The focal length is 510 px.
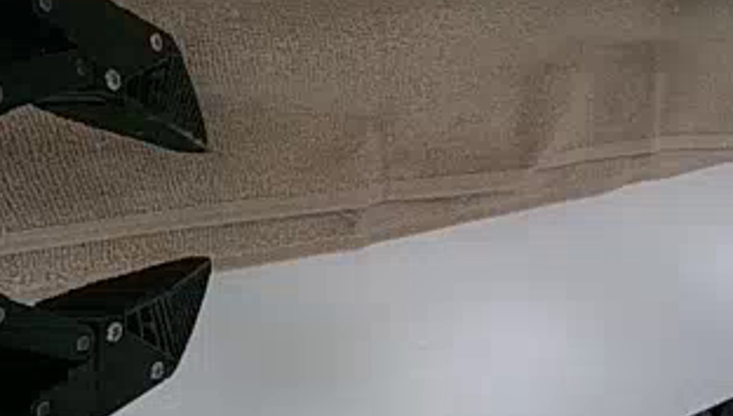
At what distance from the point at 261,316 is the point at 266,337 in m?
0.012

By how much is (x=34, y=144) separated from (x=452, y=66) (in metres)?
0.181

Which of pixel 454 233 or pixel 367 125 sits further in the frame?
pixel 454 233

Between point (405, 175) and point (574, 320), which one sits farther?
point (574, 320)

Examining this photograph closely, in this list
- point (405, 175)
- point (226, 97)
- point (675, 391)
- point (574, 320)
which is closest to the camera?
point (226, 97)

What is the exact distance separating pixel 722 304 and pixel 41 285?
466 mm

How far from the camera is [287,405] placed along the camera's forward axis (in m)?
0.276

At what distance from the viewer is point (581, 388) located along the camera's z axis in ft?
1.180

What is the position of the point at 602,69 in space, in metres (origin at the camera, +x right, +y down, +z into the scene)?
(0.138, -0.081, 0.290)

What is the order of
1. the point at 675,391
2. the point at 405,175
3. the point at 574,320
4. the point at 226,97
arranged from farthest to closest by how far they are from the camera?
the point at 675,391, the point at 574,320, the point at 405,175, the point at 226,97

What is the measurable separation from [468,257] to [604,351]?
0.483 ft

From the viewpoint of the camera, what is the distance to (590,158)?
300mm

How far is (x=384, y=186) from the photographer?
25.3cm

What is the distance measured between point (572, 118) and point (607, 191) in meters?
0.063

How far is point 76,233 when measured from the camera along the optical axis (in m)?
0.198

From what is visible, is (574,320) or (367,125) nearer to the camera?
(367,125)

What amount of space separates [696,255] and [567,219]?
0.138 meters

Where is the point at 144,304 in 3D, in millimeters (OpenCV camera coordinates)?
(-65, 28, 152)

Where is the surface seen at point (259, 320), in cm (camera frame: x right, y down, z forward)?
(-5.4, 5.7, 26.1)

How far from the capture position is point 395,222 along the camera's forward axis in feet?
0.862

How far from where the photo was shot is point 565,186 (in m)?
0.299

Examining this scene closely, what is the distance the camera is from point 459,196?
0.274 meters

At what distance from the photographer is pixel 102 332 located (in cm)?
13.9
